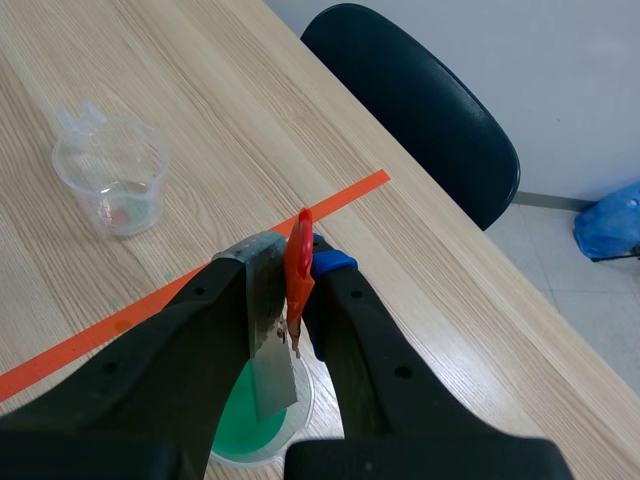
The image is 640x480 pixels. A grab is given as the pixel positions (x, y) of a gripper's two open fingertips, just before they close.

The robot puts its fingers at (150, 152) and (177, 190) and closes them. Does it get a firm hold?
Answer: No

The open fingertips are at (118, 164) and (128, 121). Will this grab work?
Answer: Yes

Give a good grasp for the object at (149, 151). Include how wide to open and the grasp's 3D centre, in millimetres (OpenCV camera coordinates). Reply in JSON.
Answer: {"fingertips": [[141, 166], [177, 162]], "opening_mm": 35, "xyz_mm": [-166, -74, 389]}

